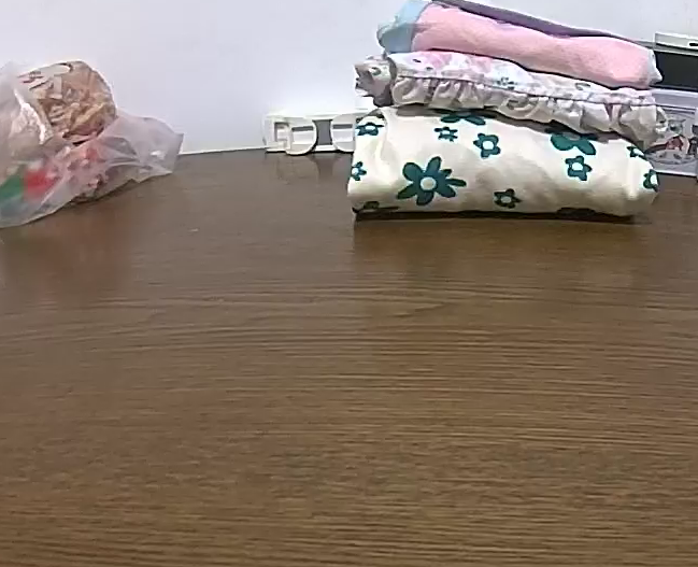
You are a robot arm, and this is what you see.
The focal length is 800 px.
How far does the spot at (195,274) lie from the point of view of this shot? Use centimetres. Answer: 38.7 cm.
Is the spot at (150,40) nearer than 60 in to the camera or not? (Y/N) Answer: Y
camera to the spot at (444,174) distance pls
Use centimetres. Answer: Its depth is about 42.3 cm.
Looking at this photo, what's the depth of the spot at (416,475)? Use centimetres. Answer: 22.2 cm, roughly.
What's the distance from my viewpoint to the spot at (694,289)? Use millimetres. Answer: It's 342 mm away.
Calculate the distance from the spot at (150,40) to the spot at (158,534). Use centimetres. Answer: About 54.8 cm, straight-line.
